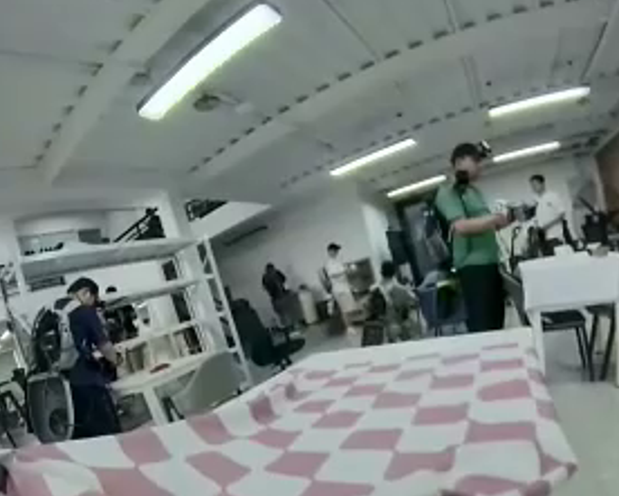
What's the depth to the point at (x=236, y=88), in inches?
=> 126.8 inches
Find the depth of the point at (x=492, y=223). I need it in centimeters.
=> 211.3 centimeters
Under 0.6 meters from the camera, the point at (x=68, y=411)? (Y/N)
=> N
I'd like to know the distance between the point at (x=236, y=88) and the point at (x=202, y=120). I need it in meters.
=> 0.529 meters
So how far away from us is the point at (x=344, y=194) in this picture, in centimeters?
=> 586.5 centimeters
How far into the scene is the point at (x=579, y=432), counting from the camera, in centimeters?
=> 126.0 centimeters
